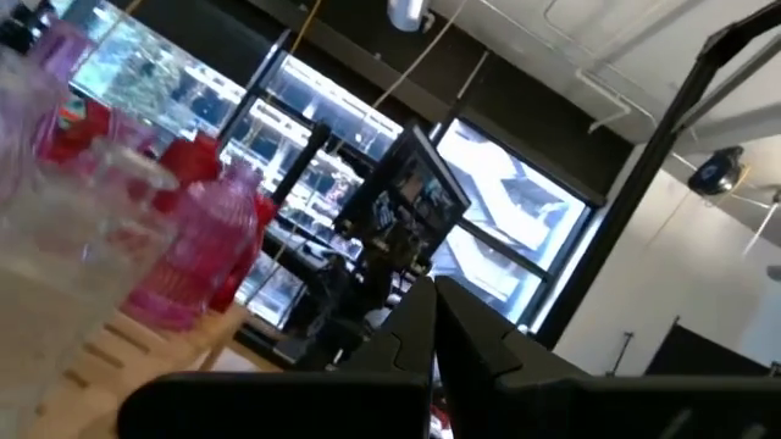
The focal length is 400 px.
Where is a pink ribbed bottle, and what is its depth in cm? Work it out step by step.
Position in the image: (166, 304)
Opposite edges: (159, 327), (247, 164)
Apparent size = sqrt((247 - 159)^2 + (327 - 164)^2) = 185 px
Real size: about 14.1 cm
Depth = focal length * real size / apparent size = 400 * 14.1 / 185 = 30.5 cm
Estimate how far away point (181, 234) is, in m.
0.280
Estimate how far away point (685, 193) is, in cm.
340.4
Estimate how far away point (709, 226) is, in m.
3.367
